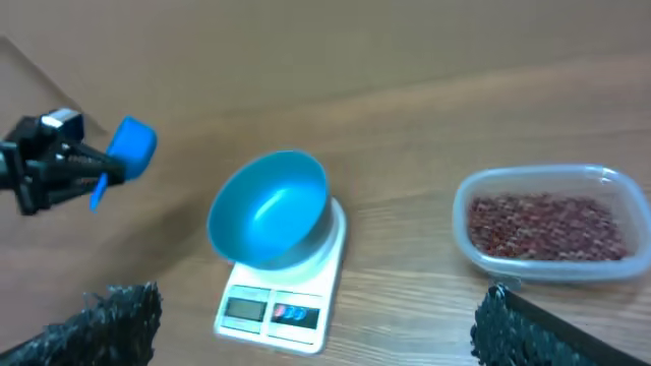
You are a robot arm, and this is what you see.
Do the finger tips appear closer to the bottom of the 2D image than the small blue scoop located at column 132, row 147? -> Yes.
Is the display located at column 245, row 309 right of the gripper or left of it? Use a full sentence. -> To grasp the display located at column 245, row 309, the jaws have to slide left.
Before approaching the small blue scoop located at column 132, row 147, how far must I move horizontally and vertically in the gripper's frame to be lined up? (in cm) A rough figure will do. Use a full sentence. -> It's 25 centimeters left and 7 centimeters down in the gripper's frame.
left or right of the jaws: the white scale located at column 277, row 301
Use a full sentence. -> To center on the white scale located at column 277, row 301, the arm must translate left.
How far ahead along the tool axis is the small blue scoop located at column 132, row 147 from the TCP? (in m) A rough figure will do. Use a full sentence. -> The axial distance from the jaws to the small blue scoop located at column 132, row 147 is 0.34 meters.
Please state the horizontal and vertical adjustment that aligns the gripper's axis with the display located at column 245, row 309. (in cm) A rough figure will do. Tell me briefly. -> Move 10 centimeters left and 26 centimeters down.
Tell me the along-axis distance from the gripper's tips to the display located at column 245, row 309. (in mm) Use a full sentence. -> Ignoring sideways offset, the display located at column 245, row 309 is ahead of the fingertips along the gripper's axis by 247 millimeters.
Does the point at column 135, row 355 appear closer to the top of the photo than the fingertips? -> No.
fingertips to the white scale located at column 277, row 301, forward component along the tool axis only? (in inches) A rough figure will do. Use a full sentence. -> In the gripper's forward direction, the gap from the tips to the white scale located at column 277, row 301 measures 10 inches.
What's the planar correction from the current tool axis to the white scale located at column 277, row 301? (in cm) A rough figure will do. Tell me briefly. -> Go 6 centimeters left and 24 centimeters down.
